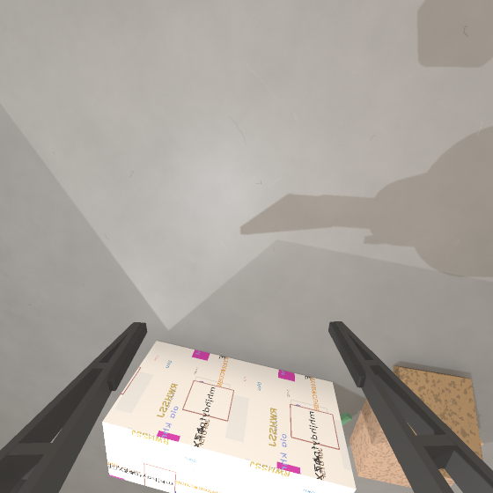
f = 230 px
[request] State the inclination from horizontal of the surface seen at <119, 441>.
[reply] 0 deg.
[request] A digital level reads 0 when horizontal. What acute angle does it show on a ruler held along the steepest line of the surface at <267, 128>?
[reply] 0 deg.
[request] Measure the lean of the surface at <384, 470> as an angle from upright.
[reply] 90 deg.
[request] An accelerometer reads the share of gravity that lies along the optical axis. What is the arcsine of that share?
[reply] 67 deg.
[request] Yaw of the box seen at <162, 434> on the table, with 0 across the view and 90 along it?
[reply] 9 deg.
